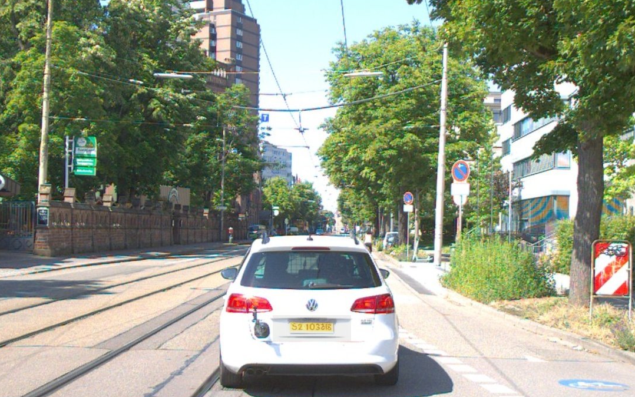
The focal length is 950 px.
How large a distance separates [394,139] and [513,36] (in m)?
32.3

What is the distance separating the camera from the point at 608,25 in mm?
11236

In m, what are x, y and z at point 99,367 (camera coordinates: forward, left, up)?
(10.48, 2.41, -1.78)

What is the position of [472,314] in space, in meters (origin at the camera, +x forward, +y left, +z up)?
(18.74, -3.05, -2.18)

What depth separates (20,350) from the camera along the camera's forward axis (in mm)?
11667

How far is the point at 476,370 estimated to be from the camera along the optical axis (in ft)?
35.0

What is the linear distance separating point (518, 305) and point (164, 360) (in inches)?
371

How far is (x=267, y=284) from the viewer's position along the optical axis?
26.9ft

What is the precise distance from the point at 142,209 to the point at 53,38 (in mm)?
20948

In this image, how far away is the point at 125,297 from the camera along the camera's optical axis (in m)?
20.3

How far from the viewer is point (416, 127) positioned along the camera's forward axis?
49.4 m

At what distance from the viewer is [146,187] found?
74320 mm

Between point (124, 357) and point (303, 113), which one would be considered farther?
point (303, 113)

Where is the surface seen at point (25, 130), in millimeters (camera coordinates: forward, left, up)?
(43669, 13453, 2976)

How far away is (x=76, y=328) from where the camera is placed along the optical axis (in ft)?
46.7

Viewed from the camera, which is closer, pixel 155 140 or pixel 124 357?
pixel 124 357

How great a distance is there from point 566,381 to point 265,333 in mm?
3722

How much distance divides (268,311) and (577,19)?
6.31 meters

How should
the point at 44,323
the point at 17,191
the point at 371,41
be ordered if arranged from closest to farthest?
the point at 44,323, the point at 17,191, the point at 371,41

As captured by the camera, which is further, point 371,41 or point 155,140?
point 155,140

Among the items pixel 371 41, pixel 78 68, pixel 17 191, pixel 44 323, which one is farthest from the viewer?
pixel 371 41

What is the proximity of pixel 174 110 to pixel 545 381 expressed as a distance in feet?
189

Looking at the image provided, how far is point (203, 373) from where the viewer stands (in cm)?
1027
